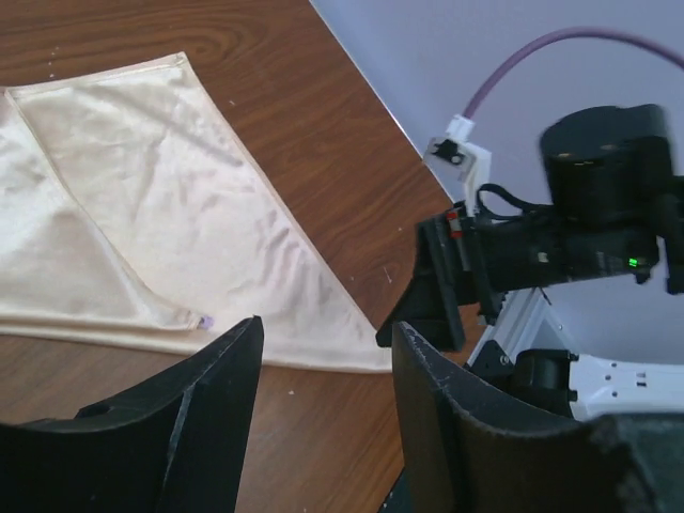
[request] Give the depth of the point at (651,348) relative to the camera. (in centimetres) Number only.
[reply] 70.8
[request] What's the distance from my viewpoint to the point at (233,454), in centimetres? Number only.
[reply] 10.8
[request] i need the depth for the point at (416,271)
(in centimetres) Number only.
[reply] 32.8
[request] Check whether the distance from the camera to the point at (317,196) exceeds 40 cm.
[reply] Yes.
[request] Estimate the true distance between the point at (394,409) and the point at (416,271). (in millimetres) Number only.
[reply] 248
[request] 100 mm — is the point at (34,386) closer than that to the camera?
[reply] No.
